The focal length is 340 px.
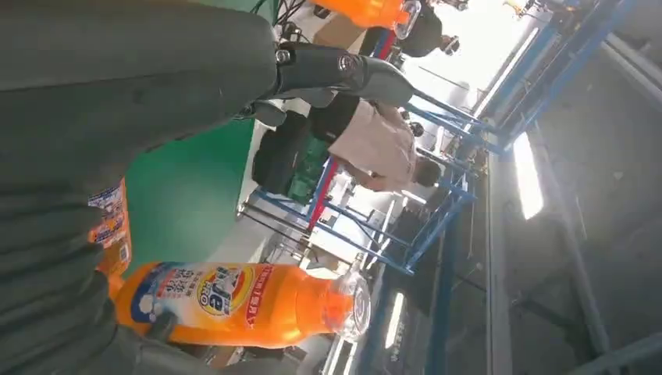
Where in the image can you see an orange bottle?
[235,305]

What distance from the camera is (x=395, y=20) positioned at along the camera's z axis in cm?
64.1
